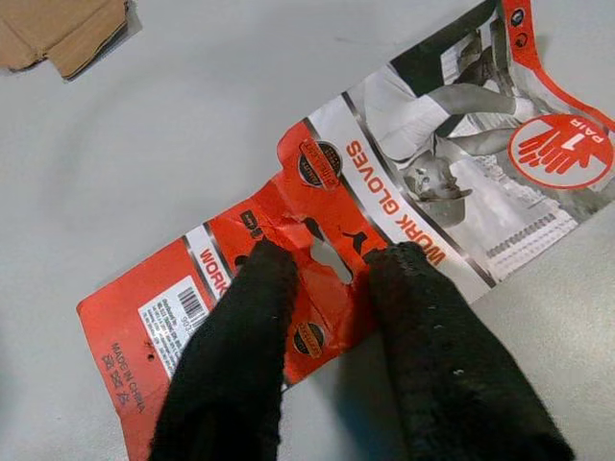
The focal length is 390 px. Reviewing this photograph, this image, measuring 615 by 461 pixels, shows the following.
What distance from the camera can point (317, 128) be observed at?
117 millimetres

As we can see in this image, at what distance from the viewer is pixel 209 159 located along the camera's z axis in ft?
0.432

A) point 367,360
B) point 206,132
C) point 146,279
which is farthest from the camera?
point 206,132

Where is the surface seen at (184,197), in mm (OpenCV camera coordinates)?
(-41, -8, 127)

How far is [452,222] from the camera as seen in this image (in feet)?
0.339

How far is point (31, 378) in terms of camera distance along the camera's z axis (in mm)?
112

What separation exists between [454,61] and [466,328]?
0.272 feet

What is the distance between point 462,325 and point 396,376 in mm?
15

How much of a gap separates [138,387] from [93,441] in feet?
0.058

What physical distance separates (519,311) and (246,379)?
68 mm

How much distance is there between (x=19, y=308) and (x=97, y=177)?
0.051 metres

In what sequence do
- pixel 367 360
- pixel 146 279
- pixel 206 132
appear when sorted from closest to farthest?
1. pixel 367 360
2. pixel 146 279
3. pixel 206 132

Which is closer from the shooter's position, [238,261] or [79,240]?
[238,261]

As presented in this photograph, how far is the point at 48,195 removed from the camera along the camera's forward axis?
143mm

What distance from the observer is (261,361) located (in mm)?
64

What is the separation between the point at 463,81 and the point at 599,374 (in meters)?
0.083

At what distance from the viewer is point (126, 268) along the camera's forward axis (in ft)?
0.396

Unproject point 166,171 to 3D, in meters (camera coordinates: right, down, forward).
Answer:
(-0.049, -0.018, 0.134)

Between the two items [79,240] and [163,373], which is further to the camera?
[79,240]

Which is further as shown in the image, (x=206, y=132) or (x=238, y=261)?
(x=206, y=132)

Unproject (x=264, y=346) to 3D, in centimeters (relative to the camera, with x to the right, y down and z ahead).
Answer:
(-0.7, 2.1, 6.6)

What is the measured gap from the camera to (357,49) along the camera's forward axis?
5.34 inches

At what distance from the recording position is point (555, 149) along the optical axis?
104 mm
